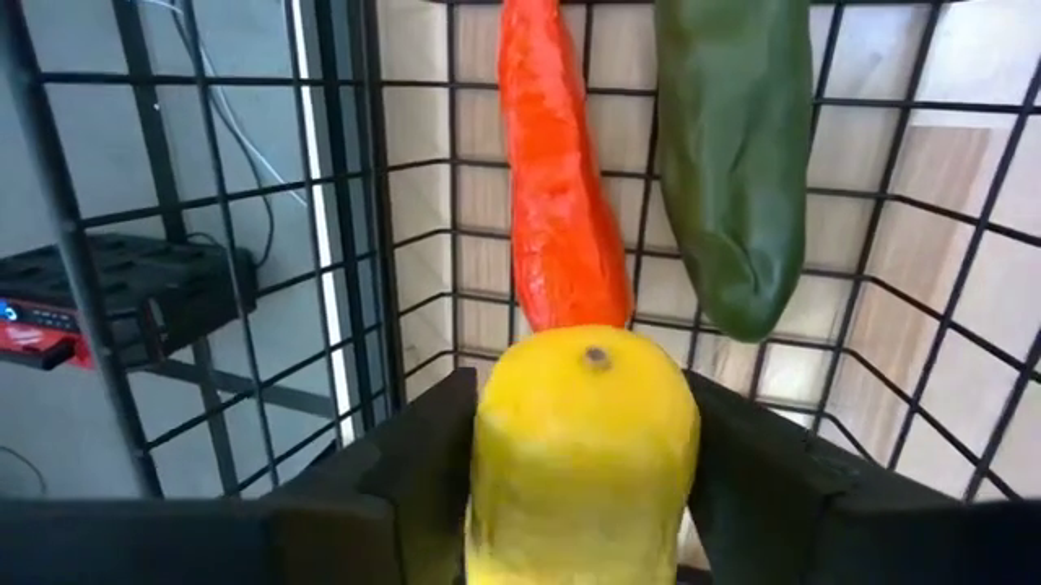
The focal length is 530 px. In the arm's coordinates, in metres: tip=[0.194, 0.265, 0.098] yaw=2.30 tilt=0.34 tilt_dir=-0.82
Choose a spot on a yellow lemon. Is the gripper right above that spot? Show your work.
Yellow lemon: at (584, 447)
Spot straight below the gripper: (573, 389)
Gap right in the image ≈ 0.011 m
Gap up in the image ≈ 0.011 m (measured in the arm's xy plane; from this camera angle, the point appears below the landing spot)
Image right, in the arm's axes = (cos(yaw), sin(yaw)) = (cos(2.30), sin(2.30)) = (-0.666, 0.746)
Image up, in the arm's axes = (-sin(yaw), cos(yaw)) = (-0.746, -0.666)
Move = gap right * image right + gap up * image up = 0.011 * (-0.666, 0.746) + 0.011 * (-0.746, -0.666) = (-0.016, 0.001) m
Target = tip + move = (0.194, 0.265) + (-0.016, 0.001) = (0.178, 0.266) m
Length of the move = sqrt((-0.016)^2 + 0.001^2) = 0.016 m
Lined up (within 0.02 m)? 0.016 < 0.02, so yes
